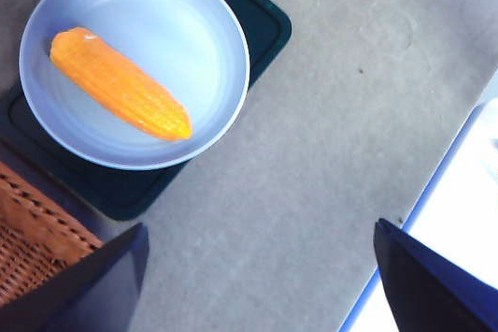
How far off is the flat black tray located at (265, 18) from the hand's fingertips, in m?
0.366
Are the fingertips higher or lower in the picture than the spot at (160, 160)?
lower
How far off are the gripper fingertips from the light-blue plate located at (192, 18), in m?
0.356
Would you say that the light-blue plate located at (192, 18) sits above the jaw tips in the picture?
yes
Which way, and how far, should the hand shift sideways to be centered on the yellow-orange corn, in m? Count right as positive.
-0.124
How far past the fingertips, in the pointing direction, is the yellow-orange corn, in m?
0.254
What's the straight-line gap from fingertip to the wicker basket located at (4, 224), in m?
0.324
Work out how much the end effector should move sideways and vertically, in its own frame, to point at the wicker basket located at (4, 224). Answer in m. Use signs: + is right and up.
[-0.218, -0.128]
